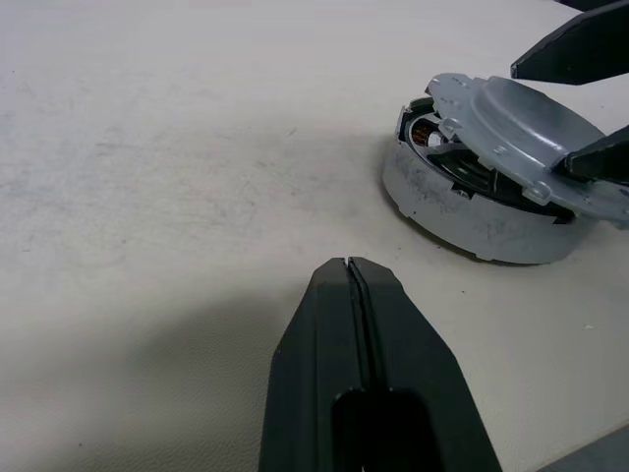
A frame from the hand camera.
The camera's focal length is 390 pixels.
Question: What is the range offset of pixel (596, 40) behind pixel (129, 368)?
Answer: ~5.4 centimetres

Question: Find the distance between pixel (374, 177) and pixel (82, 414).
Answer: ~14.1 centimetres

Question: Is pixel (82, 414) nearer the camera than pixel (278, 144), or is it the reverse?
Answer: pixel (82, 414)

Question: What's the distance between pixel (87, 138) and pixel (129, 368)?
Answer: ~11.6 centimetres

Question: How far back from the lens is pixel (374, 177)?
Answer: ~17.8 centimetres

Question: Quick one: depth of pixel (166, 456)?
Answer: ~8.8 centimetres

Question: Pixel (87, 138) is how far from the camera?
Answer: ~16.8 centimetres

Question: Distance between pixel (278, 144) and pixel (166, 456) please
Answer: ~14.1 centimetres

